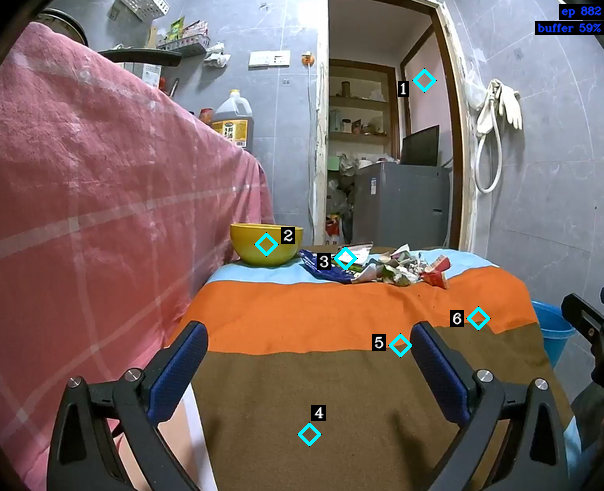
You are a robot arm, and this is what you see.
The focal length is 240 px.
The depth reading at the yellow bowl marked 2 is 15 in.
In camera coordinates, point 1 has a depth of 56 in.
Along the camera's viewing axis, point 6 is 8 in out.
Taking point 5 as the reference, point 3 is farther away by 9 in.
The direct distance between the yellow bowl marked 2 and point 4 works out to 12 in.
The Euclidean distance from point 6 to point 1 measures 79 in.
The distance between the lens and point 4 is 4 in.
